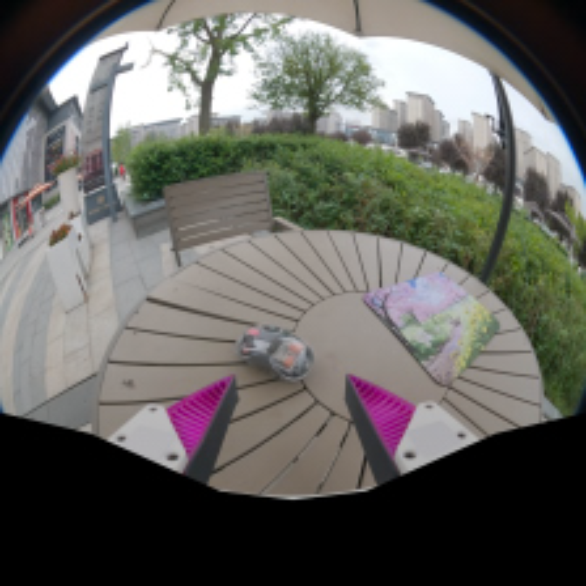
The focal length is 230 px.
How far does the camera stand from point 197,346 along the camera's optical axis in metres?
0.295

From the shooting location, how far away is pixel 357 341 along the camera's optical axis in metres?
0.318

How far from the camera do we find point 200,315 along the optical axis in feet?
1.129

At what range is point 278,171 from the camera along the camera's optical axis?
7.492 ft

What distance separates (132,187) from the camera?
2.562 meters

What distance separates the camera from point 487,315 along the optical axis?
0.356 meters

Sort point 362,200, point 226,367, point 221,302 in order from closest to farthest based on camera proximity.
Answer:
point 226,367 < point 221,302 < point 362,200

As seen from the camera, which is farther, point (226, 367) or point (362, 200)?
point (362, 200)

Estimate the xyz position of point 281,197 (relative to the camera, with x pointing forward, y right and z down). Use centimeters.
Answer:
(235.4, -13.3, -103.3)

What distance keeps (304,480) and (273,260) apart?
0.418m

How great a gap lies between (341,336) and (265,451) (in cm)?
19.4

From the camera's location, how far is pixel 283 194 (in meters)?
2.329

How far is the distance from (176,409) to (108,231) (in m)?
4.171

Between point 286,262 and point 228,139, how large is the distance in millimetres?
3448

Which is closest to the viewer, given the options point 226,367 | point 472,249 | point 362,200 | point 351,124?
point 226,367

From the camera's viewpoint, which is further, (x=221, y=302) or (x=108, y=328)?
(x=108, y=328)

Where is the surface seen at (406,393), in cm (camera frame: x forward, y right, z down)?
(24.4, 14.4, 12.9)

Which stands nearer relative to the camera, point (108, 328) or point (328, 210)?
point (108, 328)

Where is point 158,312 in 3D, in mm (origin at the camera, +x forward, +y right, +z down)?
(339, -229, 35)

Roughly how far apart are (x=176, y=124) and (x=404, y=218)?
504.3 centimetres

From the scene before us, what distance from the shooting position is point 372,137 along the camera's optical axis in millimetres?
4726

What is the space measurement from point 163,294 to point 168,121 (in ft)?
17.818

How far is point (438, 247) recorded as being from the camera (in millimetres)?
1384
